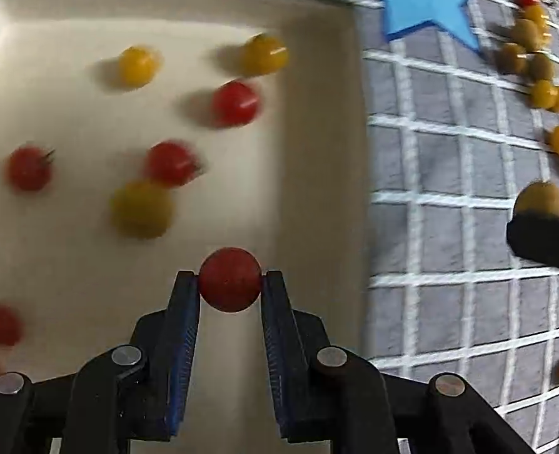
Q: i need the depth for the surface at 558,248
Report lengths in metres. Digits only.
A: 0.107
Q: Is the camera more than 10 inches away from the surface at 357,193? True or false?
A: false
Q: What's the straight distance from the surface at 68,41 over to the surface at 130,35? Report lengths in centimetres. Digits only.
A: 3.7
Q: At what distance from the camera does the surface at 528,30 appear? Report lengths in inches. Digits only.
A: 8.3
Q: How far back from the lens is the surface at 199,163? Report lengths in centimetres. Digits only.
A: 16.2
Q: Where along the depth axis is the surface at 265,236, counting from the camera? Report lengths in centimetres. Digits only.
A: 17.6
